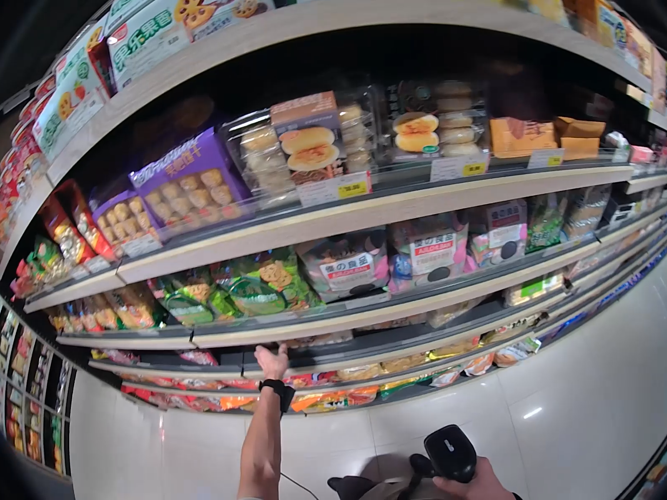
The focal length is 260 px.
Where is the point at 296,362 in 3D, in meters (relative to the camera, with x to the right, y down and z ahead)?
(-0.161, 0.479, 1.012)

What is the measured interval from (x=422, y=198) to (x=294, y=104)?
0.203 metres

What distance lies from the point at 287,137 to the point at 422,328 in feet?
2.252

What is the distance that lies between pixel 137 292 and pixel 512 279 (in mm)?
958

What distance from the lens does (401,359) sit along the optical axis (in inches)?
35.23

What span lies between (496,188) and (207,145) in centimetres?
39.9

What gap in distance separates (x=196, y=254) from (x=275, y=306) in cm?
19.0

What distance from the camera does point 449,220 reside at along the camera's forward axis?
0.414m

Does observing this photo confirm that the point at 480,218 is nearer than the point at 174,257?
No

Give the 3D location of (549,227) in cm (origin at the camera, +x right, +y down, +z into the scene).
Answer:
(52.8, -5.4, 46.3)

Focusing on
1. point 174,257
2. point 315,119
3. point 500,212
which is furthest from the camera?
point 500,212

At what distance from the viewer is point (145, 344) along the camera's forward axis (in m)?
0.629

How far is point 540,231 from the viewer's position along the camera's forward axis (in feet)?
1.543

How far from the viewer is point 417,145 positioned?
0.321 metres

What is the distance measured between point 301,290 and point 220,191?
0.238 metres

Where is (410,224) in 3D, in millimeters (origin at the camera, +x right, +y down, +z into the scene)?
(131, -43, 423)

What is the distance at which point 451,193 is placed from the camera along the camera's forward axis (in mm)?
321

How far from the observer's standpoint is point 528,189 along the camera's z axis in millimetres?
313

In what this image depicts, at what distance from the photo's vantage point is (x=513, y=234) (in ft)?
1.452

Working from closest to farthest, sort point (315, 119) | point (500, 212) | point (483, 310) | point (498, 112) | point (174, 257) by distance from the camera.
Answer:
1. point (315, 119)
2. point (498, 112)
3. point (174, 257)
4. point (500, 212)
5. point (483, 310)

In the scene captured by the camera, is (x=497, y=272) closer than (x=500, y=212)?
No

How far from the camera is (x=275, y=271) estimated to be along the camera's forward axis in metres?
0.426

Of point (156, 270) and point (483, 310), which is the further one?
point (483, 310)
